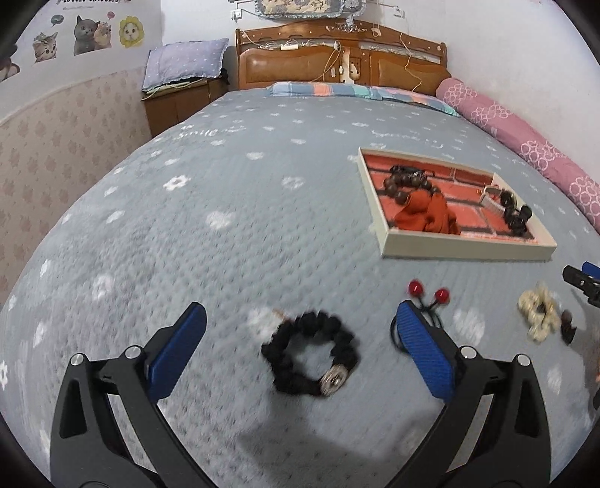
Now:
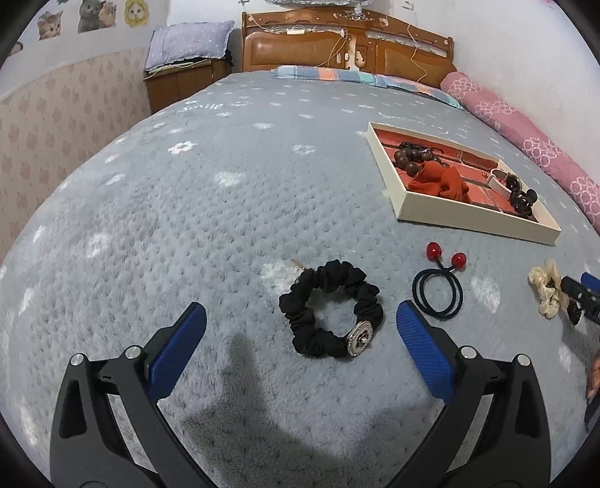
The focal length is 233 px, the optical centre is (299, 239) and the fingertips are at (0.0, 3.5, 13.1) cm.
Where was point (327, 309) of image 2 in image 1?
[307, 352]
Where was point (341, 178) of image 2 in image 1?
[328, 215]
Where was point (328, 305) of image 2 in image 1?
[308, 348]
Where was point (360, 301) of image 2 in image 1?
[335, 347]
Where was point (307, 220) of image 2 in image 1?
[292, 264]
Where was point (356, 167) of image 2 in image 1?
[343, 200]
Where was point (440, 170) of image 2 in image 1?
[425, 201]
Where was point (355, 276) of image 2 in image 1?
[331, 325]
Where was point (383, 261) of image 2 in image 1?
[363, 304]
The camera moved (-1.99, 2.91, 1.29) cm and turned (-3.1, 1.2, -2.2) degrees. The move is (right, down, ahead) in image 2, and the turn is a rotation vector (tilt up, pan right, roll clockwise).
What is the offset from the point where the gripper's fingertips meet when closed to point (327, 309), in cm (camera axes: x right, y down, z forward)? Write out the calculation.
In image 1: (307, 352)
Lens distortion: small
Without the rotation = (307, 352) rotated by (3.1, -1.2, 2.2) degrees = (298, 337)
Parallax in x = 298 - 327 = -29 px
Pixels from centre = 298 - 299 = -1 px
Depth = (focal length * move right - pixels from centre * move ahead) / parallax = (233 * (-1.99) - (-1) * 1.29) / (-29) = (-463.67 - (-1.29)) / (-29) = -462.38 / (-29) = 15.9 cm
Right of the camera: about 2.0 cm
Down from the camera: about 5.0 cm
Offset = (right, down, depth) - fingertips = (2.0, 5.0, 15.9) - (0.0, 3.5, 13.1) = (2.0, 1.5, 2.8) cm
Between the fingers? no
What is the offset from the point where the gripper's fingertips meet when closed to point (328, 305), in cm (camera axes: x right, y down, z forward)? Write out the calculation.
In image 1: (308, 348)
Lens distortion: small
Without the rotation = (308, 348) rotated by (3.1, -1.2, 2.2) degrees = (299, 333)
Parallax in x = 299 - 328 = -29 px
Pixels from centre = 299 - 299 = 0 px
Depth = (focal length * move right - pixels from centre * move ahead) / parallax = (233 * (-1.99) - 0 * 1.29) / (-29) = (-463.67 - 0) / (-29) = -463.67 / (-29) = 16.0 cm
Right of the camera: about 2.0 cm
Down from the camera: about 4.7 cm
Offset = (right, down, depth) - fingertips = (2.0, 4.7, 16.0) - (0.0, 3.5, 13.1) = (2.0, 1.2, 2.9) cm
Between the fingers? no
